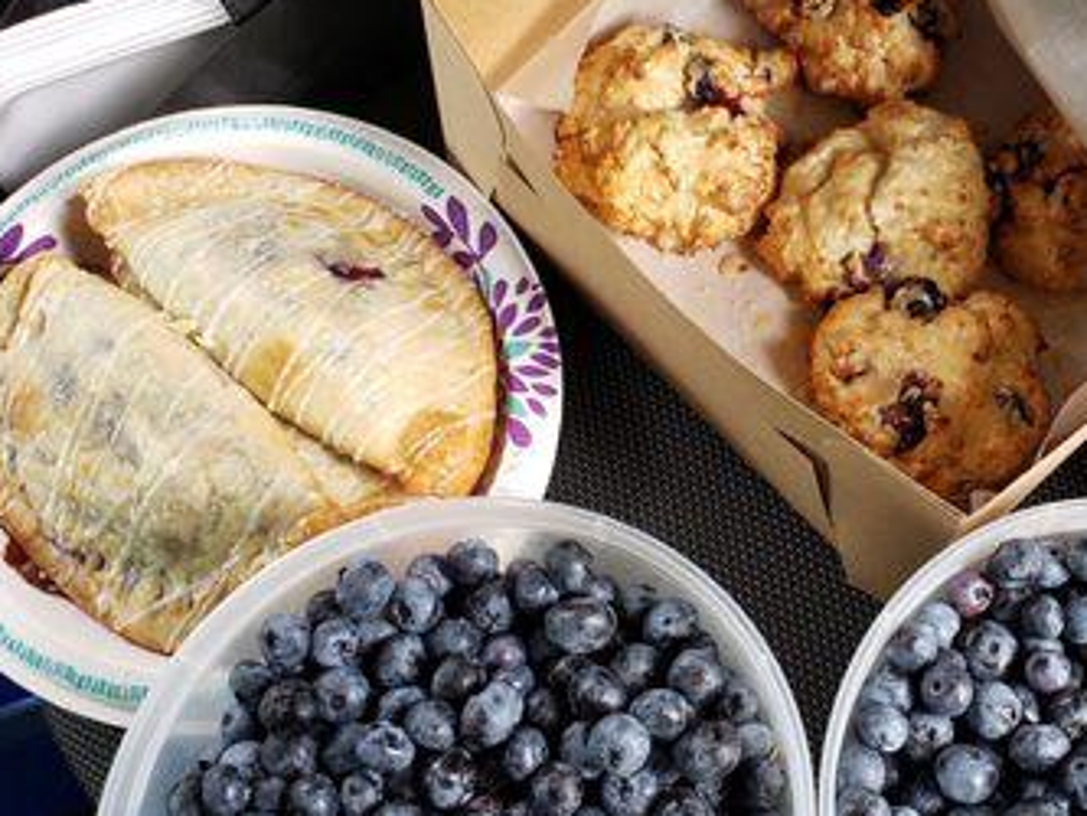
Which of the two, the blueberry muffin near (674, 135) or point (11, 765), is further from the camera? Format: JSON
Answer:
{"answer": "point (11, 765)"}
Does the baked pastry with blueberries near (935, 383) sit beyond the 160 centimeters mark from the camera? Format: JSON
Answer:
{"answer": false}
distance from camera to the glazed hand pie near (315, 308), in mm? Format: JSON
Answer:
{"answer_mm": 709}
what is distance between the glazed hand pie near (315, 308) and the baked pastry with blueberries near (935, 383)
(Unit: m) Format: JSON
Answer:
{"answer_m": 0.179}
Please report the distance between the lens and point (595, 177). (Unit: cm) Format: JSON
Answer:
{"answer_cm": 72.3}
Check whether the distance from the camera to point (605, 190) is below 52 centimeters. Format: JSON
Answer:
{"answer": false}
